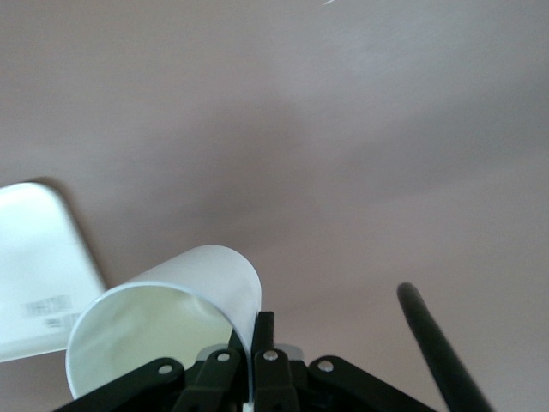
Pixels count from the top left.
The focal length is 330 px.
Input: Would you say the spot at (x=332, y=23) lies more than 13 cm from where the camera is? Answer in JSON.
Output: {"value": true}
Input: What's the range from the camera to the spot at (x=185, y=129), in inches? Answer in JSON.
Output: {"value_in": 13.5}
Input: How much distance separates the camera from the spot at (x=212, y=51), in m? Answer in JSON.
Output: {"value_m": 0.317}
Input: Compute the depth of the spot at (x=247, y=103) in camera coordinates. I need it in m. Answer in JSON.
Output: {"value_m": 0.330}
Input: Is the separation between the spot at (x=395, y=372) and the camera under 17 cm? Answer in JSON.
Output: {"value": false}
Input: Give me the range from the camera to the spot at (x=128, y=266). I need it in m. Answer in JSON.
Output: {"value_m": 0.402}
